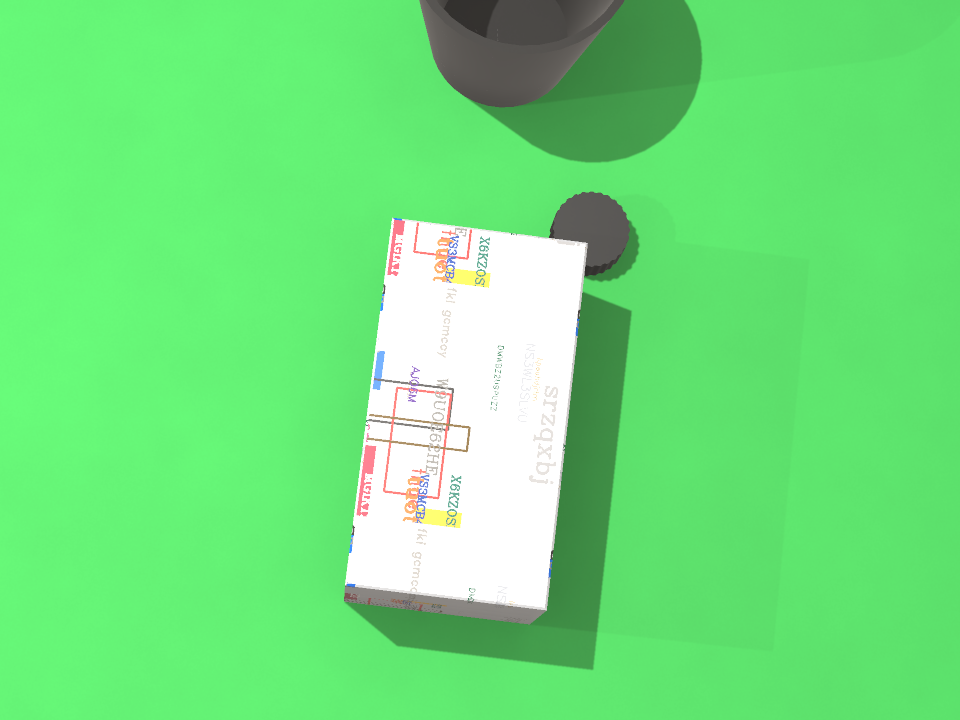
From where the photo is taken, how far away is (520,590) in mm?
762

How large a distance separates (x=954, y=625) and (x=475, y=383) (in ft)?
0.673

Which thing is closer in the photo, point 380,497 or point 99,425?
point 380,497

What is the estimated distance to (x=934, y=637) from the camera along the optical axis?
838mm

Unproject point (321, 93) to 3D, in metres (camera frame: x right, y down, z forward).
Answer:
(-0.059, -0.099, 0.860)

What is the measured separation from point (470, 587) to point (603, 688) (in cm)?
9.1

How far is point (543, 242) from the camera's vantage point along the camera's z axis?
2.572 ft

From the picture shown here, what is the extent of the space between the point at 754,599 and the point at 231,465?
19.4cm

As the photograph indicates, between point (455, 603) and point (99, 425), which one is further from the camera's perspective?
point (99, 425)

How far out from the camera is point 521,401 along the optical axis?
774 mm

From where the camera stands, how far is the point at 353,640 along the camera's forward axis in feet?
2.706

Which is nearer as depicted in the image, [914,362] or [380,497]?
[380,497]

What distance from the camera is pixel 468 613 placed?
0.813m

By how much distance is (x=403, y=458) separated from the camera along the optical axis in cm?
76.8

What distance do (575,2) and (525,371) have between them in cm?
15.5

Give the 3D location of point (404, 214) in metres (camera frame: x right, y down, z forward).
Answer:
(-0.028, -0.054, 0.854)

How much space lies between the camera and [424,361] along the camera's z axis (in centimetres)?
77.4
